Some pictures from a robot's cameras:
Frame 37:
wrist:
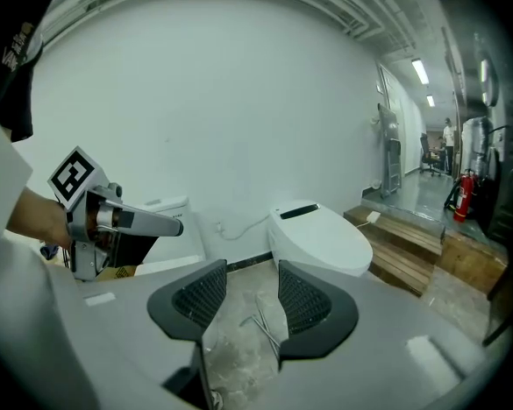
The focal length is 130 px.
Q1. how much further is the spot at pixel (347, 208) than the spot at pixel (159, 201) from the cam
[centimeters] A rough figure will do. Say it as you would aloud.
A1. Seventy-two centimetres

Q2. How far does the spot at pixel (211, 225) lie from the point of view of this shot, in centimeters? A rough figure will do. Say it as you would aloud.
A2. Eighty-five centimetres

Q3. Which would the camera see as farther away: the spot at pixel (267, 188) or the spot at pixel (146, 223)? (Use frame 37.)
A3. The spot at pixel (267, 188)

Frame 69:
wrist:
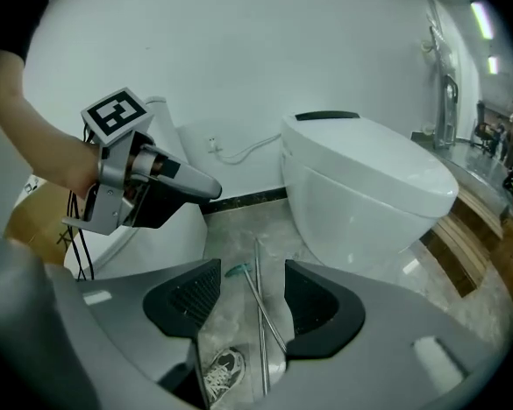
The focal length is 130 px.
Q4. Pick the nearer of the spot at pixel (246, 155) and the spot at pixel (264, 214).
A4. The spot at pixel (246, 155)

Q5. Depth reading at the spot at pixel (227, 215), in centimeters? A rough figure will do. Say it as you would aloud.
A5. Eighty-four centimetres

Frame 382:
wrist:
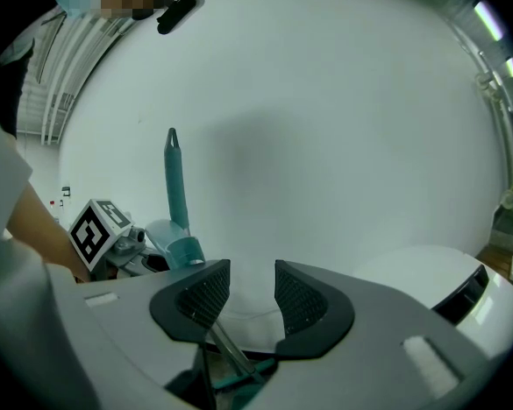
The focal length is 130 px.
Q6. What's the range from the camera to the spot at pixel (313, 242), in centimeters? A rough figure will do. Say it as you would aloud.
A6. Twenty-eight centimetres

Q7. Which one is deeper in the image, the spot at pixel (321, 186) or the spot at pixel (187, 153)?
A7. The spot at pixel (187, 153)

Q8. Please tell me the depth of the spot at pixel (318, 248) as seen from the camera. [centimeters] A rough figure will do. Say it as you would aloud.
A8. Twenty-eight centimetres

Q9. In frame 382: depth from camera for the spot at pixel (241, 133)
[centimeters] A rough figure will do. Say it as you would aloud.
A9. Twenty-eight centimetres

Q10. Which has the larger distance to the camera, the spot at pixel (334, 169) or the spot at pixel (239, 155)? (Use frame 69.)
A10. The spot at pixel (239, 155)

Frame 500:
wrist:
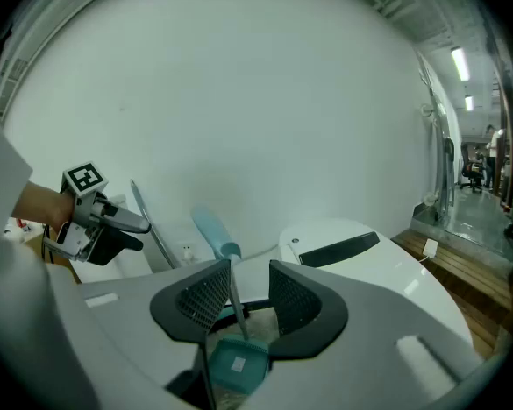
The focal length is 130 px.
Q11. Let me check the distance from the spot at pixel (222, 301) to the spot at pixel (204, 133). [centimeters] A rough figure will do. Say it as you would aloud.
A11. Forty-four centimetres

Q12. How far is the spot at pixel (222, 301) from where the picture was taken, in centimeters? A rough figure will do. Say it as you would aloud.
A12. Ten centimetres

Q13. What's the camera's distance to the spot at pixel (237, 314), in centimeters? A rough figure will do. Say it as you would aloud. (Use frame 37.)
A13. Sixty-seven centimetres

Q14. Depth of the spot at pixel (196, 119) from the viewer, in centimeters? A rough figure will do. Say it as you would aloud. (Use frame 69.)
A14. Fifty-three centimetres

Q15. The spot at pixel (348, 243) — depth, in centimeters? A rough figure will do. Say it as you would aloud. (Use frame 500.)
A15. Thirty-three centimetres

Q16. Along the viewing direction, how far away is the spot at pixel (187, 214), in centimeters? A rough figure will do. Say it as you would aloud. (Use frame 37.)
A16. Fifty-eight centimetres

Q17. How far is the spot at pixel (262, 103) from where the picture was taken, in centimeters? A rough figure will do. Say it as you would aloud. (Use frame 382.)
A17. Twenty-six centimetres

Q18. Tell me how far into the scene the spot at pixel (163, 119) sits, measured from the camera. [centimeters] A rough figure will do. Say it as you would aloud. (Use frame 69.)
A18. Thirty-eight centimetres

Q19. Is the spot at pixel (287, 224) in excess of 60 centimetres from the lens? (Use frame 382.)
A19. No

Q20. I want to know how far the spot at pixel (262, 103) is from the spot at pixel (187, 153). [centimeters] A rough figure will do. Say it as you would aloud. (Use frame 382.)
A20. Twenty-three centimetres

